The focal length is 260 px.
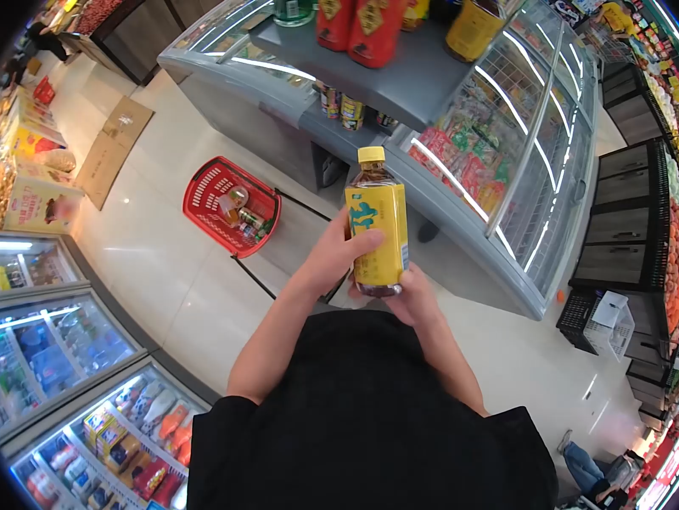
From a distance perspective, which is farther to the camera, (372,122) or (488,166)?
(488,166)

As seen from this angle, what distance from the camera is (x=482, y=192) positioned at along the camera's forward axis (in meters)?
1.149

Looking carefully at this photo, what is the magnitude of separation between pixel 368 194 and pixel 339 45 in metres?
0.260

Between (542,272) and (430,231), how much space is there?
2.141ft

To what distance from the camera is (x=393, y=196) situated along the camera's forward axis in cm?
26.8

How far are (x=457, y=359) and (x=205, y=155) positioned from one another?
177.3cm

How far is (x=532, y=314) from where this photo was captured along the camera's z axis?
691mm

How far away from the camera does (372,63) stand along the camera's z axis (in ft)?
0.983

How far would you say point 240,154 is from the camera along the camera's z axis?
4.756 ft

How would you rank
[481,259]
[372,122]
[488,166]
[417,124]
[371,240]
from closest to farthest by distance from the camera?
[371,240]
[417,124]
[372,122]
[481,259]
[488,166]

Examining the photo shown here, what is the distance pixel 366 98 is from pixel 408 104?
71mm

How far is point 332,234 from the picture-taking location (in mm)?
307

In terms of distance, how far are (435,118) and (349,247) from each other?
0.756 ft

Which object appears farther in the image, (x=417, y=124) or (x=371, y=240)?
(x=417, y=124)

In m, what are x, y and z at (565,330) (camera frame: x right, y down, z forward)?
(1.781, 0.594, 1.413)

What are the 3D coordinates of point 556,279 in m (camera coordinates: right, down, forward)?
(0.737, 0.081, 0.657)

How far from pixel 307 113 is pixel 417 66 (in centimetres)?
32.0

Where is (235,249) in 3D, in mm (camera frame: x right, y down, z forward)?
(-451, -25, 1074)

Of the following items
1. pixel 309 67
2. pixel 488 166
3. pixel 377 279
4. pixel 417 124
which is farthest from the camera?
pixel 488 166

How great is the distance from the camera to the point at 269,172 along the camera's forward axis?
4.176 ft

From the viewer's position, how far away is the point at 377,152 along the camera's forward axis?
277 millimetres

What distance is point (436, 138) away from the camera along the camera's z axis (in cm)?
105.2
